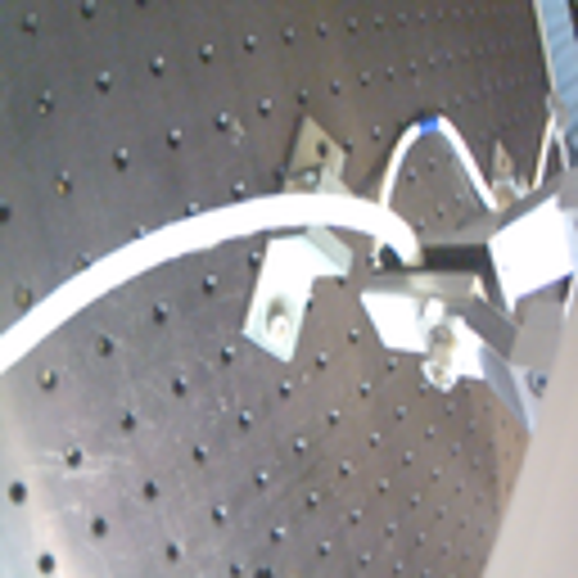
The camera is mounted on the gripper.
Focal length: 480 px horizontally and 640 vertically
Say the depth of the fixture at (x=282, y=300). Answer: 218mm
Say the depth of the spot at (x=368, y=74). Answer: 259mm
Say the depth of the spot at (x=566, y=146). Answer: 452mm
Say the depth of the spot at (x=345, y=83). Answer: 248mm
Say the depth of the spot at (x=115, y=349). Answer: 174mm
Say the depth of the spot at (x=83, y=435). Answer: 166mm
